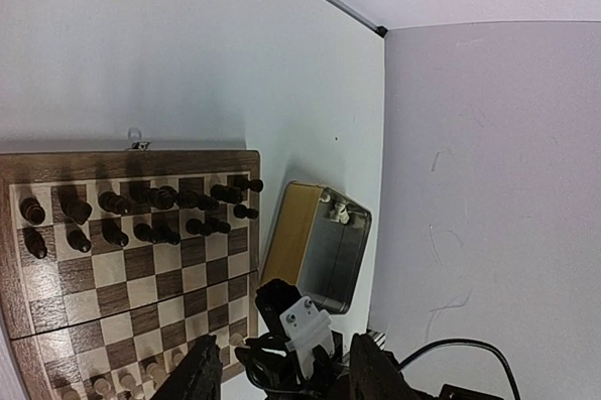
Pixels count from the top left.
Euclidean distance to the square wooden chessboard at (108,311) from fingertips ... 240 mm
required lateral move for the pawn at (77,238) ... left
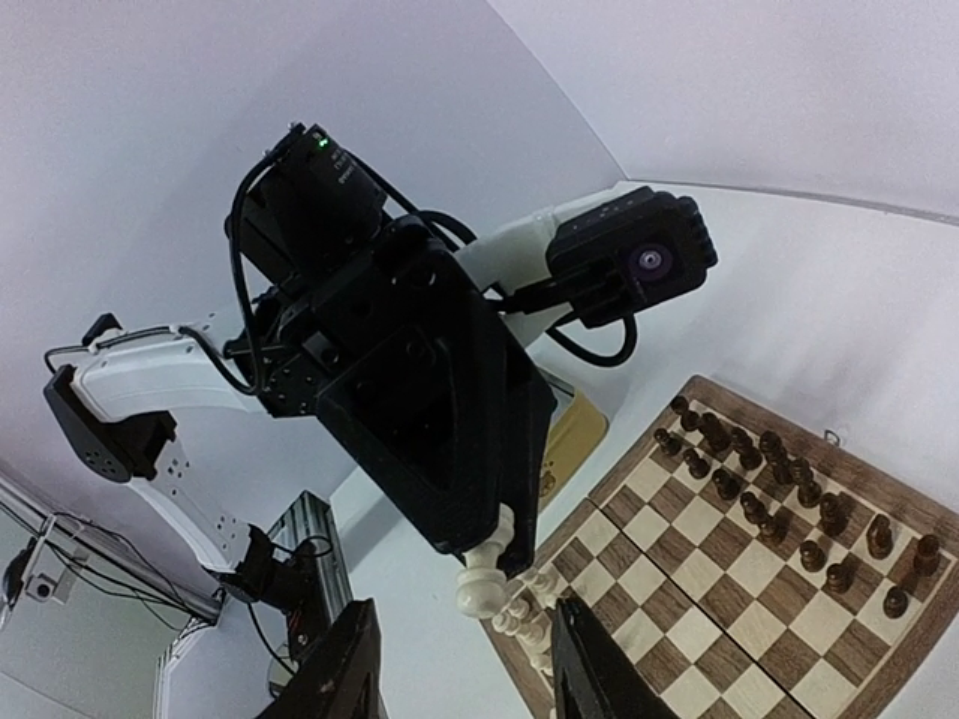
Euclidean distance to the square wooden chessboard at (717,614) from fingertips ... 270 mm
